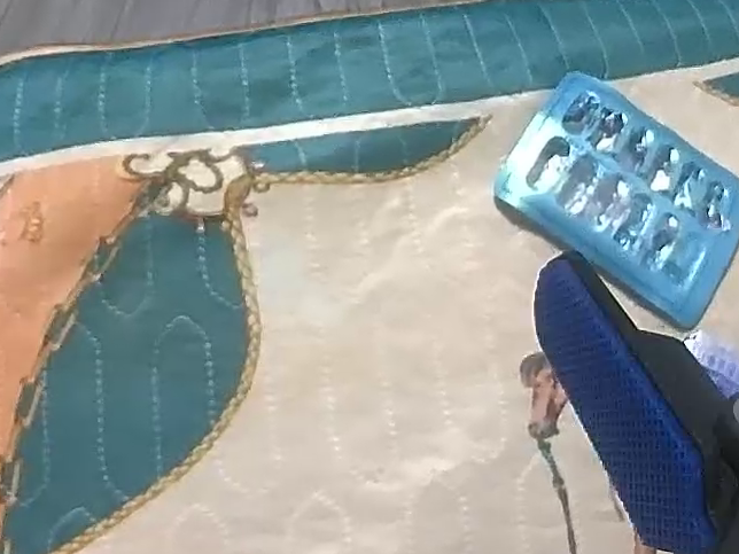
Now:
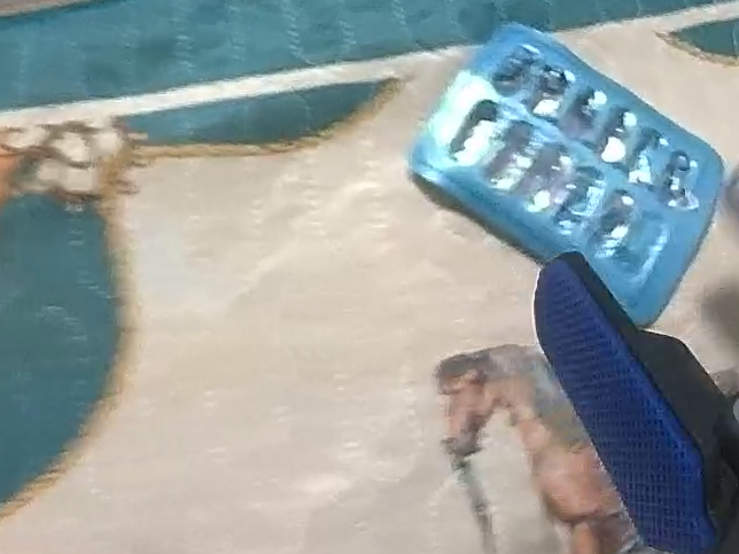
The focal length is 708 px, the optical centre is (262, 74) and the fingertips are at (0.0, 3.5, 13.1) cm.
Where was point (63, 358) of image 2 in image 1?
[192, 363]
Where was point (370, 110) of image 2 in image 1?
[457, 146]
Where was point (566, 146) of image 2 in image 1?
[622, 177]
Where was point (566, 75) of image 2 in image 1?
[621, 117]
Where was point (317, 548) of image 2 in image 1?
[421, 523]
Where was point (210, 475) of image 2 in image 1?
[327, 463]
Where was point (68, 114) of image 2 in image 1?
[192, 143]
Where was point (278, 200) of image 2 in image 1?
[382, 222]
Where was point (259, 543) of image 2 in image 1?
[370, 520]
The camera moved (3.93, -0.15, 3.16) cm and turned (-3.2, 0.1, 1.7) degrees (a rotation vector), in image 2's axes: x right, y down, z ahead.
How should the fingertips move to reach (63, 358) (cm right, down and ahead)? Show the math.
Match in image 1: (192, 363)
Lens distortion: too large to triangulate
Depth ≈ 19.7 cm
Right of the camera ≈ -6.0 cm
Down from the camera ≈ 8.6 cm
Offset = (right, down, depth) − fingertips = (-6.0, 8.6, 19.7) − (0.0, 3.5, 13.1) = (-6.0, 5.1, 6.6) cm
Would closing now pinch that exact spot? no
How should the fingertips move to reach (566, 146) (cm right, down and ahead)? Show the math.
Match in image 1: (622, 177)
Lens distortion: too large to triangulate
Depth ≈ 21.0 cm
Right of the camera ≈ 9.7 cm
Down from the camera ≈ 2.3 cm
Offset = (right, down, depth) − fingertips = (9.7, 2.3, 21.0) − (0.0, 3.5, 13.1) = (9.7, -1.2, 7.9) cm
Would closing now pinch that exact spot? no
